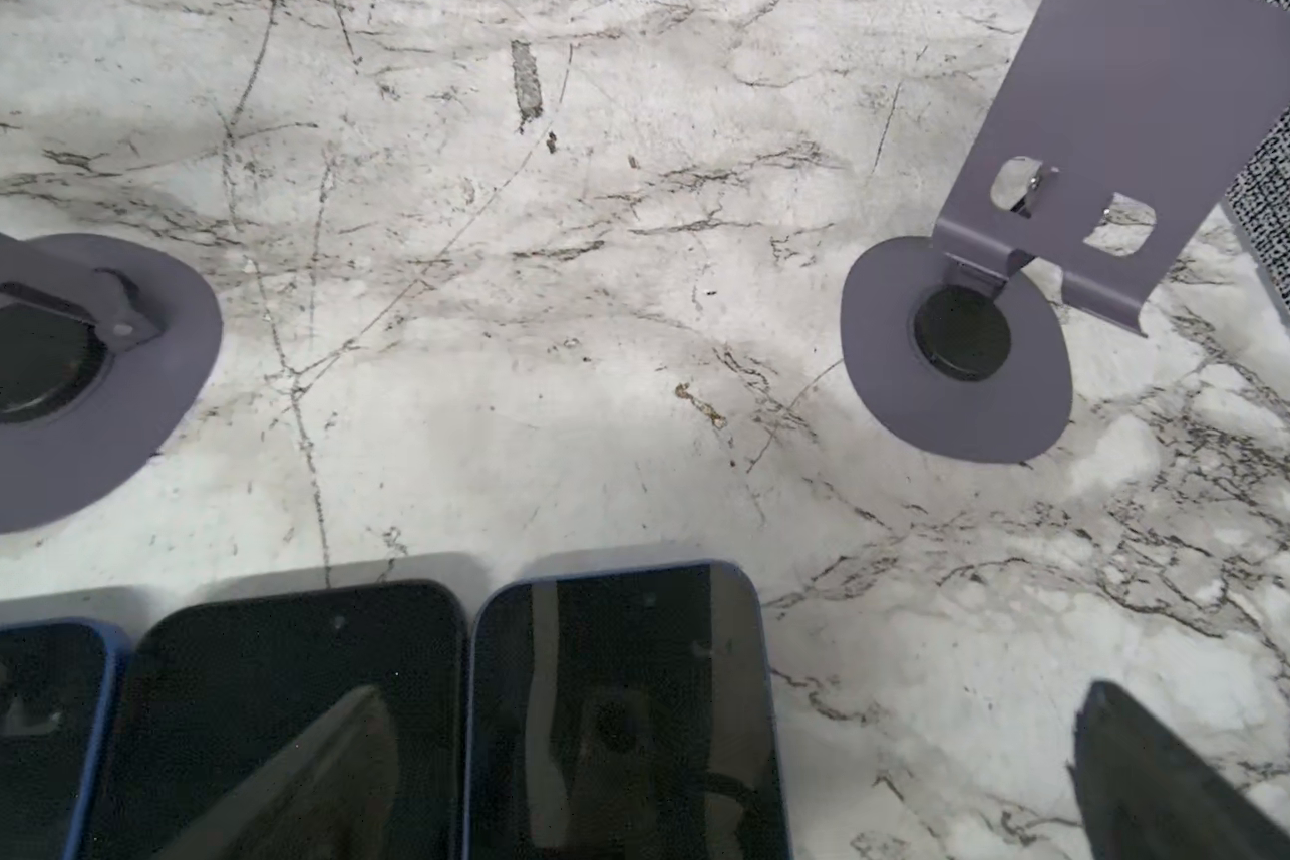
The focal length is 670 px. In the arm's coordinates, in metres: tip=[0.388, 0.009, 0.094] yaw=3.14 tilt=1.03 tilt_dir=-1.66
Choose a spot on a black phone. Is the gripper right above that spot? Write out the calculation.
Black phone: at (628, 851)
Spot straight below the gripper: (673, 755)
Offset right in the image ≈ -0.009 m
Offset up in the image ≈ -0.017 m
Image right, in the arm's axes = (cos(yaw), sin(yaw)) = (cos(3.14), sin(3.14)) = (-1.000, 0.002)
Image up, in the arm's axes = (-sin(yaw), cos(yaw)) = (-0.002, -1.000)
Move = offset right × image right + offset up × image up = -0.009 × (-1.000, 0.002) + (-0.017) × (-0.002, -1.000) = (0.009, 0.017) m
Target = tip + move = (0.388, 0.009) + (0.009, 0.017) = (0.397, 0.026) m
Length of the move = √(0.009² + 0.017²) = 0.019 m
Lined up (within 0.02 m)? 0.019 < 0.02, so yes
